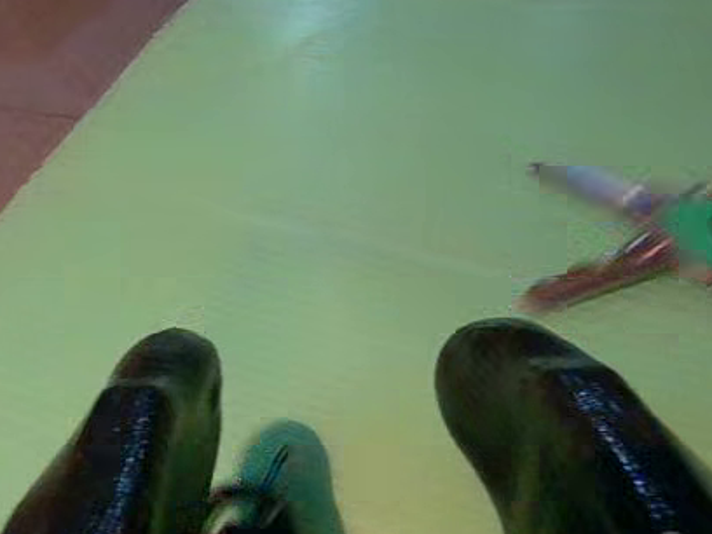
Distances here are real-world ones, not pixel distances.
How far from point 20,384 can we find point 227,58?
130 mm

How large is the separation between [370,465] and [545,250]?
6.6cm

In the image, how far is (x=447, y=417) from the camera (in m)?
0.113

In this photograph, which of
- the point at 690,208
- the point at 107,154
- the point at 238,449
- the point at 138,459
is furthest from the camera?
the point at 107,154

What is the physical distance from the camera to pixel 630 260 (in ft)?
0.522

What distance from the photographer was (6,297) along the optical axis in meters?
0.171

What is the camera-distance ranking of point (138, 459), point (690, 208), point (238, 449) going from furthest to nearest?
point (690, 208), point (238, 449), point (138, 459)

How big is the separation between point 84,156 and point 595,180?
143mm

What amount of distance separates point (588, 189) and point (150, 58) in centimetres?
15.0

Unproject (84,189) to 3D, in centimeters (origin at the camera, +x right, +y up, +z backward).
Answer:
(-7.7, 2.2, -19.6)

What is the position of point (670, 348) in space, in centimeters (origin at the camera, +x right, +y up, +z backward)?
(6.2, -1.6, -14.6)

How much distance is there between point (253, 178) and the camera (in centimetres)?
19.2

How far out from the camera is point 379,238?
17.3cm

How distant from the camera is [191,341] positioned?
0.316ft

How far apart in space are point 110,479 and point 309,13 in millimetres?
214

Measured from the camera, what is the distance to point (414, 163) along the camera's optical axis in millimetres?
190

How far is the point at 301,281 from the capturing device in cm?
16.6

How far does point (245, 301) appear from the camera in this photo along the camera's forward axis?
0.163 m

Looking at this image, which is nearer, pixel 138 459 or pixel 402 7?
pixel 138 459

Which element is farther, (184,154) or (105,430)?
(184,154)

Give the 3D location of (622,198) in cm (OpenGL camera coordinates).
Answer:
(6.2, 1.6, -17.3)

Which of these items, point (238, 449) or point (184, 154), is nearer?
point (238, 449)

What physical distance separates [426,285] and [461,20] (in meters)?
0.114
